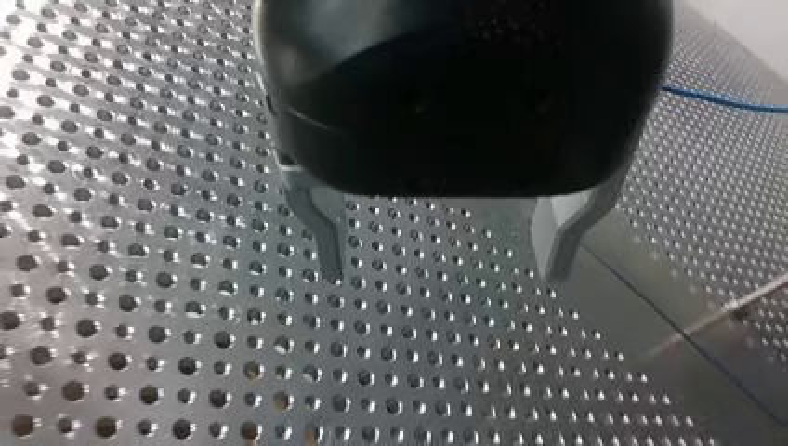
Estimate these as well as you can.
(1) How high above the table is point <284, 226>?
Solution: 0.0 centimetres
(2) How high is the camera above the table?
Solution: 25.2 centimetres
